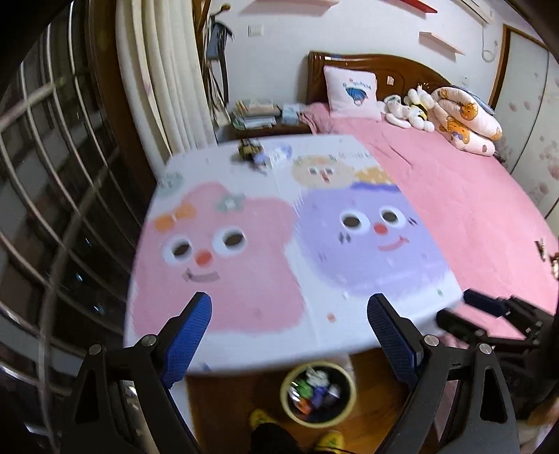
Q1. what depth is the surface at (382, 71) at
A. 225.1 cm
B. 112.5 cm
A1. B.

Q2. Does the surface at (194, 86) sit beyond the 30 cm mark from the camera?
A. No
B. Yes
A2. B.

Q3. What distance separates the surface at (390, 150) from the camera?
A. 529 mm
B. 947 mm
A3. B.

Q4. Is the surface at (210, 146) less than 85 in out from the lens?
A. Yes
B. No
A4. A.

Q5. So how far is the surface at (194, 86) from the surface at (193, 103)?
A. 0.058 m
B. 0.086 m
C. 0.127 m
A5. B.

